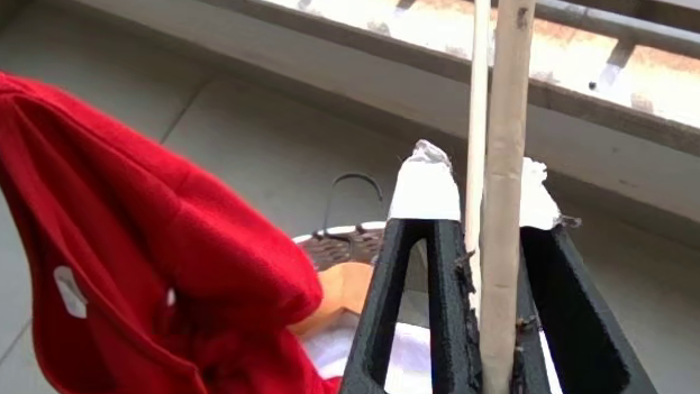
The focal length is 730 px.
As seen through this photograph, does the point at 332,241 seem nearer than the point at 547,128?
Yes

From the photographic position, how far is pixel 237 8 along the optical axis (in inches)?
37.74

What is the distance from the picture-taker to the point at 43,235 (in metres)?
0.391

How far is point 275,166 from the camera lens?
3.708 ft

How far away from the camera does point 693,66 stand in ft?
2.110

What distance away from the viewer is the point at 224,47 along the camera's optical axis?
1151 millimetres

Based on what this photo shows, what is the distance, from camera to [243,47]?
1.095 meters

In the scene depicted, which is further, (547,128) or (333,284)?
(547,128)

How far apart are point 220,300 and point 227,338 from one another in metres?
0.036

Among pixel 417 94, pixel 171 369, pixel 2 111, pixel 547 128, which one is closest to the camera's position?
pixel 2 111

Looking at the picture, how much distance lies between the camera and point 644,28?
68.1 centimetres

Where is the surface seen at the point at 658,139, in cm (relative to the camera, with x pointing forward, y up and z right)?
(66.1, 5.4, 28.9)

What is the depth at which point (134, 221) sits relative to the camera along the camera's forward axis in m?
0.430

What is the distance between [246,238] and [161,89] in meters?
0.887

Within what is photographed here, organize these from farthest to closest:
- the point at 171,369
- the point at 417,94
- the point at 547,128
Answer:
the point at 417,94, the point at 547,128, the point at 171,369

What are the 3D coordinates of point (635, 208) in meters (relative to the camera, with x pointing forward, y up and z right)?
(0.834, -0.013, 0.335)

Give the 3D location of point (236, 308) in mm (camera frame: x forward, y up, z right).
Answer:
(498, -75, -75)

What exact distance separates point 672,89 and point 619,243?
283 millimetres

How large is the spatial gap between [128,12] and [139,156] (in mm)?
948

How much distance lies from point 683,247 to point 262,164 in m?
0.620

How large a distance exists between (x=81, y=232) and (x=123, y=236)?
0.025 meters

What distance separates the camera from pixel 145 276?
443mm

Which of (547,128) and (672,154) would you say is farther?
(547,128)
